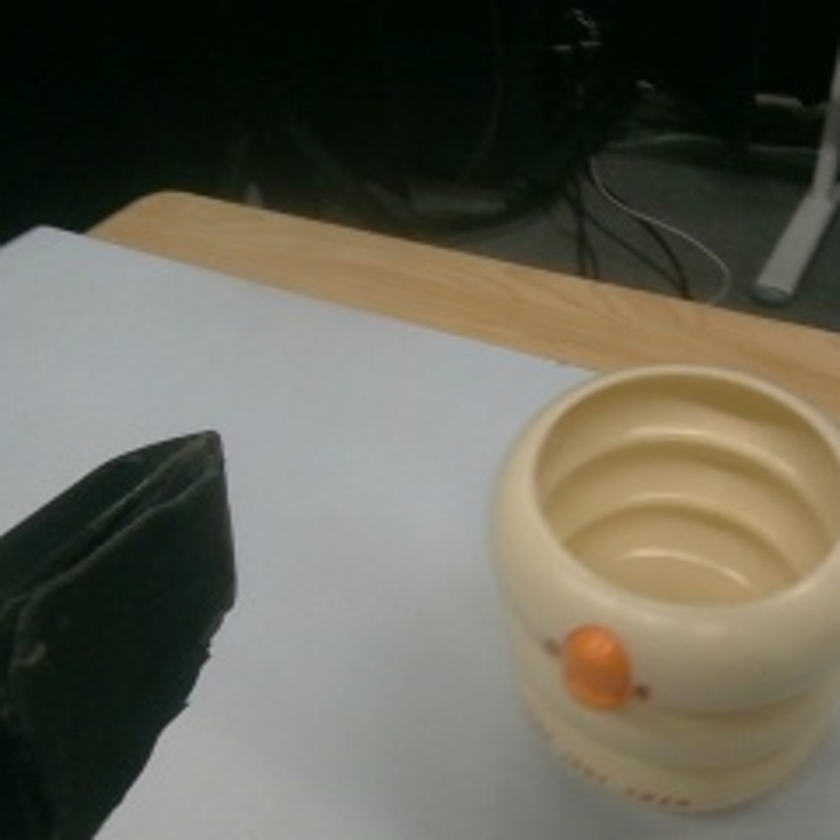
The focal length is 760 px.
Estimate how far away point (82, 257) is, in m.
0.490
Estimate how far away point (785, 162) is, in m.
1.799
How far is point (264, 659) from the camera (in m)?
0.273
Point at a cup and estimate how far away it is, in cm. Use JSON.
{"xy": [691, 516], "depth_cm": 22.9}
